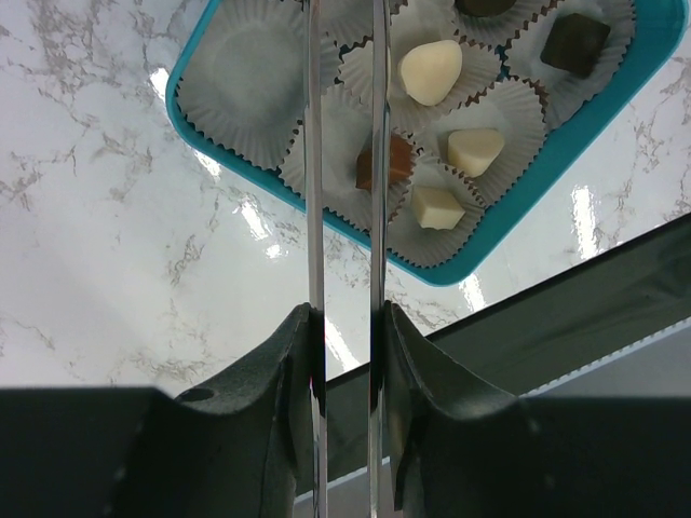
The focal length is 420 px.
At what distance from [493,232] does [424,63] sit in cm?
10.1

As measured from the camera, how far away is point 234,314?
0.300 metres

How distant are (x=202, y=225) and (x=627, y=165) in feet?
0.977

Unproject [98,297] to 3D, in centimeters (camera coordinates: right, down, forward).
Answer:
(-16.4, 2.4, 27.3)

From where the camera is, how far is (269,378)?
84 mm

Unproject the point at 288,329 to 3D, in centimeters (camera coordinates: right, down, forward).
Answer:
(-1.7, 1.9, 11.6)

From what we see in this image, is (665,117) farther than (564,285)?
No

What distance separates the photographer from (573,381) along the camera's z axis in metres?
0.415

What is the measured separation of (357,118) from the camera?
0.240 m

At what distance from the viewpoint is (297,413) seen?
96mm

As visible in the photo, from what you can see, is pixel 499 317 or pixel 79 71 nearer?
pixel 79 71

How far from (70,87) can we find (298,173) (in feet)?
0.399

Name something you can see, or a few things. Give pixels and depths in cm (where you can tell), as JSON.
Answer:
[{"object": "tong blades", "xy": [314, 216]}, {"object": "arm bases", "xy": [604, 271], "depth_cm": 34.8}]

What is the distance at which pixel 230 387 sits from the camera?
7.8 centimetres

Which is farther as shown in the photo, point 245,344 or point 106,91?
point 245,344

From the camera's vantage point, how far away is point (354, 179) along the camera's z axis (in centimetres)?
25.7

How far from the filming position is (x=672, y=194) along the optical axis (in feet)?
1.062

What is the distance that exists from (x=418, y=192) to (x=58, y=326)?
251 millimetres
